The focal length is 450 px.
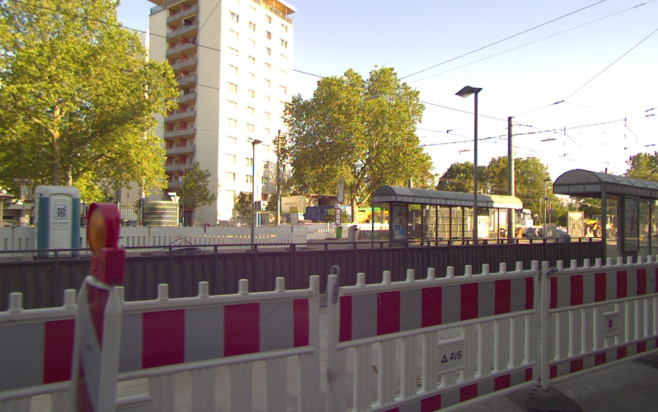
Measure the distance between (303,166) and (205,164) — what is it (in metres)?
21.3

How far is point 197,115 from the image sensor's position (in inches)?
2799

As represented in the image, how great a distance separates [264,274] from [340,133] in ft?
124

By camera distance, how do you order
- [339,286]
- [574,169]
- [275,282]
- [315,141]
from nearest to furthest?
[275,282], [339,286], [574,169], [315,141]

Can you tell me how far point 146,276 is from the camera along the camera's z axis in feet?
19.7

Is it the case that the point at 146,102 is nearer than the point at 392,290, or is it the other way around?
the point at 392,290

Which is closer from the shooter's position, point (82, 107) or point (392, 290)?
point (392, 290)

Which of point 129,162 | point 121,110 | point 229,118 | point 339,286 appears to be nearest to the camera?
point 339,286

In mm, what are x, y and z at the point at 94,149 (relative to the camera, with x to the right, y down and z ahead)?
(-22015, -5070, 40642)

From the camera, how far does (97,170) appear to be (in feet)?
138

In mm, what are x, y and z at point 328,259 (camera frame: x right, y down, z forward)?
(-27, 924, 8090)

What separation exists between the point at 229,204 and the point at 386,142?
32.1 m

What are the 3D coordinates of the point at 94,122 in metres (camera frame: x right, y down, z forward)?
(-17.31, -5.94, 31.97)

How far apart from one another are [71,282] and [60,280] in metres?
0.12

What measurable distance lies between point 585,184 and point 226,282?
1378cm

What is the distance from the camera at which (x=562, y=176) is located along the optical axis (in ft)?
54.0

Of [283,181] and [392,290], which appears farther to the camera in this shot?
[283,181]

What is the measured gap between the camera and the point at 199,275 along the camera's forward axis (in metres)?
6.47

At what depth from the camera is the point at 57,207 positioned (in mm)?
13150

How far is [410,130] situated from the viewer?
45819mm

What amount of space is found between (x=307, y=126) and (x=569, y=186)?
121 feet

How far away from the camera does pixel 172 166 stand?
73521mm

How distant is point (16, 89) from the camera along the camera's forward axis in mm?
25931
